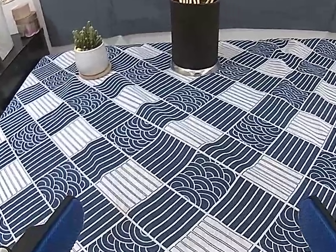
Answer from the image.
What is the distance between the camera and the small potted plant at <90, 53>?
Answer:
0.543 meters
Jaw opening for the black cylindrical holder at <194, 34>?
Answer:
0.100 meters
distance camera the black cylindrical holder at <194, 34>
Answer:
0.530 meters
